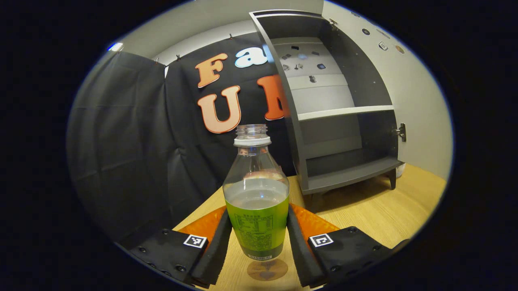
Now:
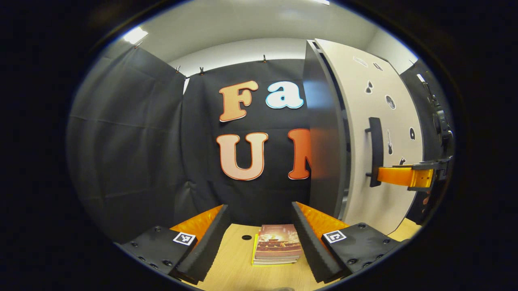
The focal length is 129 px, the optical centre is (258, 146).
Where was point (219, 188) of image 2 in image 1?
[207, 149]
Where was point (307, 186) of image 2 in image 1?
[285, 126]
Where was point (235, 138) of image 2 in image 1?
[213, 97]
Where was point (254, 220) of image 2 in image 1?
hidden
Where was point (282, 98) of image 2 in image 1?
[249, 59]
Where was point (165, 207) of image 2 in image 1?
[158, 174]
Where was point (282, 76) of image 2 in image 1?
[247, 45]
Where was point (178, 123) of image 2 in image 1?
[163, 100]
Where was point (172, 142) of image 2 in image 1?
[160, 115]
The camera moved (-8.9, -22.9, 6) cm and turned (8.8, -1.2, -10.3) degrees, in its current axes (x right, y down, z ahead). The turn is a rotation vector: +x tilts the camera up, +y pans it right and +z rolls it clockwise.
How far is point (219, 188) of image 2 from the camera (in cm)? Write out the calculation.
Same point in image 1: (207, 149)
Lens distortion: too large to triangulate
Depth by eye ≈ 78.0 cm
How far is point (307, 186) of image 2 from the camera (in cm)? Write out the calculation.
Same point in image 1: (285, 126)
Lens distortion: too large to triangulate
Depth by eye ≈ 65.0 cm
